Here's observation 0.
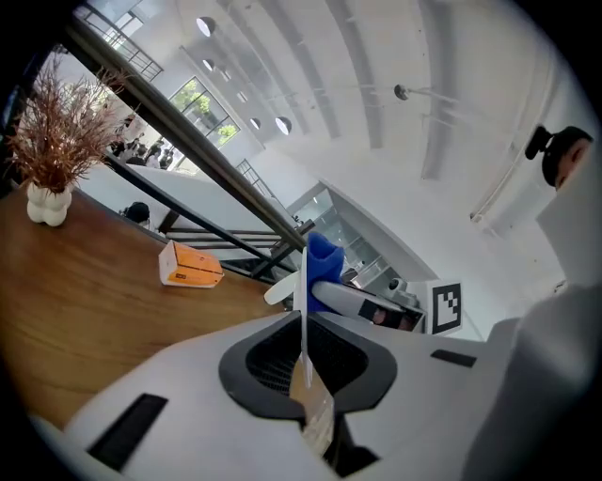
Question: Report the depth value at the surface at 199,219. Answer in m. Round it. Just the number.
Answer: 0.5

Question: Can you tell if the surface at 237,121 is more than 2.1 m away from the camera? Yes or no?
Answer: Yes.

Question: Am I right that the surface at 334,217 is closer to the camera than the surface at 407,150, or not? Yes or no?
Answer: No.

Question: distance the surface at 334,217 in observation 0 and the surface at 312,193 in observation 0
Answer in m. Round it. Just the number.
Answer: 1.5

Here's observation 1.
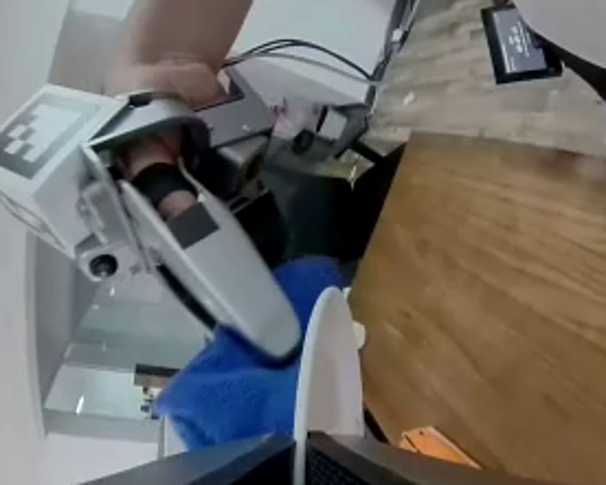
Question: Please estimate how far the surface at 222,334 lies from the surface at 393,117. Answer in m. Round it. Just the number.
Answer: 2.3

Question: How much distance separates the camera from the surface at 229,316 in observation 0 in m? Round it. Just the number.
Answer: 0.4

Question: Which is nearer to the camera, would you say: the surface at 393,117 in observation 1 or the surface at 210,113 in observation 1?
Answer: surface at 210,113 in observation 1

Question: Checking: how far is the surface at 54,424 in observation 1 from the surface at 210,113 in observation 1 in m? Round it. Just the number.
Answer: 3.9

